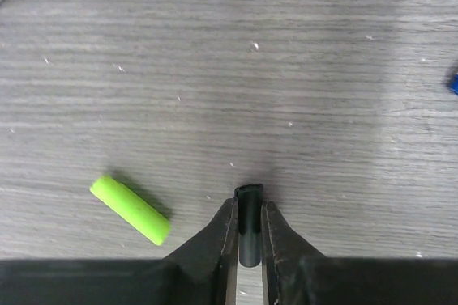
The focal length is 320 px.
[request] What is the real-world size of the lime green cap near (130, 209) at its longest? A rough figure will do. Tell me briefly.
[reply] Around 4 cm, longest side.
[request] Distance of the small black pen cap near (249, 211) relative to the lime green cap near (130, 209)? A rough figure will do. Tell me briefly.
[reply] Approximately 6 cm.
